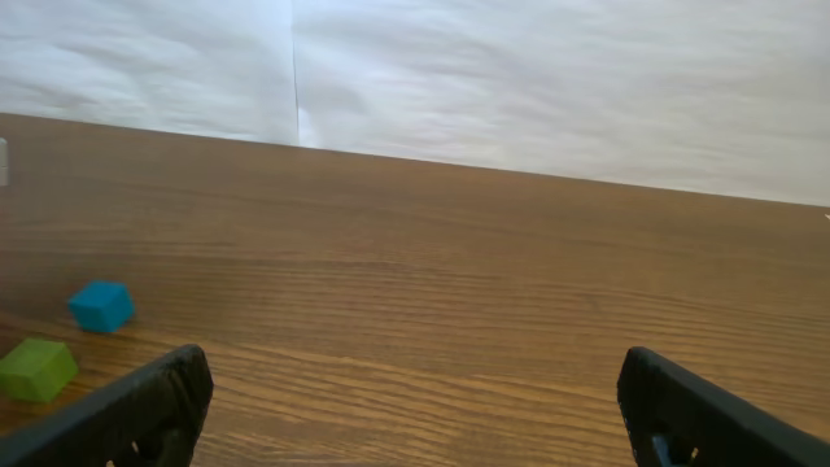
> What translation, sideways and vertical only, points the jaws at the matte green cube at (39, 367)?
22.8 centimeters to the left, then 11.6 centimeters down
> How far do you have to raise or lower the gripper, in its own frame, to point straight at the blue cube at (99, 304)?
11.4 centimeters down
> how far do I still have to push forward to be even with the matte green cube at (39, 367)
11.0 centimeters
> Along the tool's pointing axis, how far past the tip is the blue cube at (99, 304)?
16.9 centimeters
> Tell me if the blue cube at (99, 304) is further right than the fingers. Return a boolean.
false
